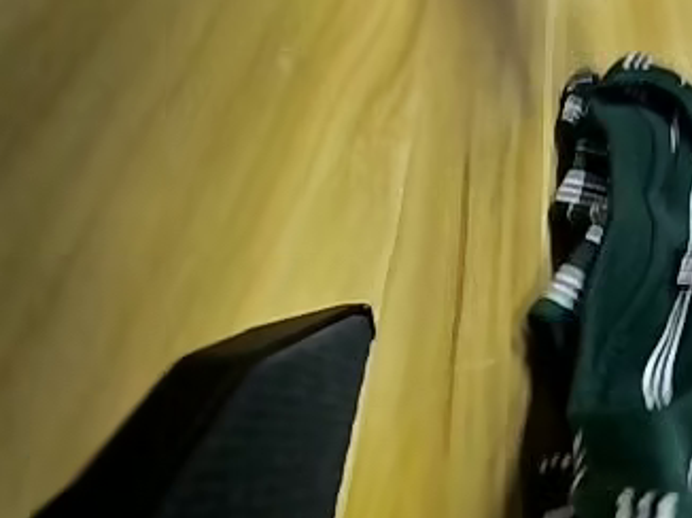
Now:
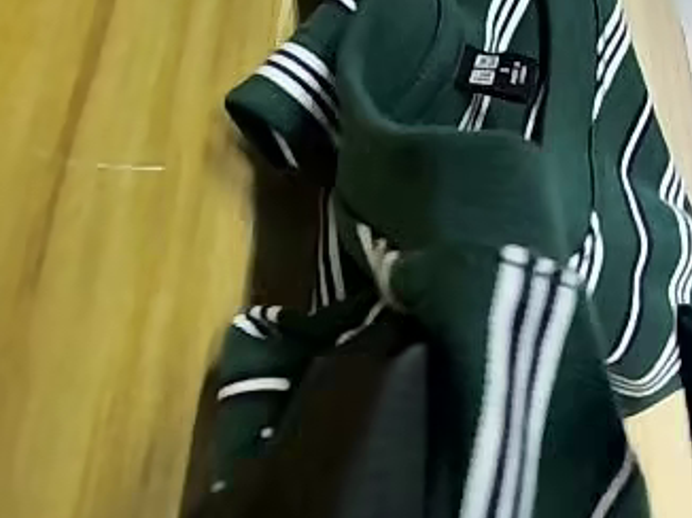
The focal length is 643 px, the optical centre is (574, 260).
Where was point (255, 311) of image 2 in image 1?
[545, 459]
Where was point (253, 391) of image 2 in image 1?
out of view
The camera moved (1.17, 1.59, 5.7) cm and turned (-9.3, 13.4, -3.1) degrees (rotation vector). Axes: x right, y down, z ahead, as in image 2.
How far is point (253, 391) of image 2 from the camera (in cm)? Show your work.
In image 1: out of view, so can't triangulate
Depth by eye ≈ 11.7 cm
